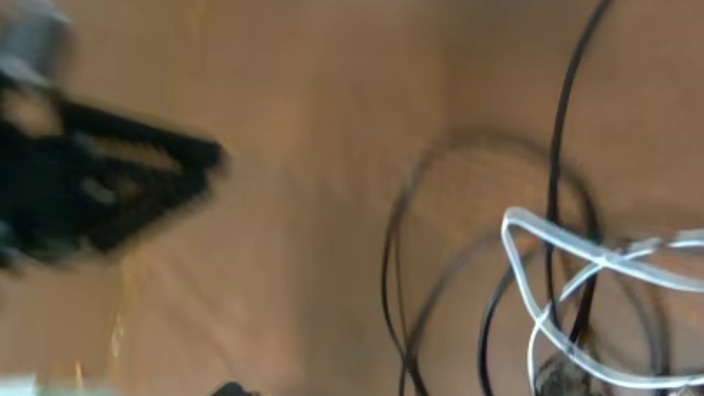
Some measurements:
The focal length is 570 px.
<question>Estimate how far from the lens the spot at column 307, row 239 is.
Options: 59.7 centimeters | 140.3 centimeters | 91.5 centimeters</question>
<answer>59.7 centimeters</answer>
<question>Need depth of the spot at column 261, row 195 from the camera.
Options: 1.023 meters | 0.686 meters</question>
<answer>0.686 meters</answer>
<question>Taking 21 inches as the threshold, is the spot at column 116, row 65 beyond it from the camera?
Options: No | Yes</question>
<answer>Yes</answer>
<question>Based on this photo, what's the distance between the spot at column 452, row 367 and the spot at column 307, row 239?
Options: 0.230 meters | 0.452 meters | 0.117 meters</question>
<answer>0.230 meters</answer>
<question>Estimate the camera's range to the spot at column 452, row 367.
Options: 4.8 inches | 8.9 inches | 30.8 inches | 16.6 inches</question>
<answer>16.6 inches</answer>
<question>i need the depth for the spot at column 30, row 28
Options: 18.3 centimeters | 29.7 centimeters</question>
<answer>29.7 centimeters</answer>
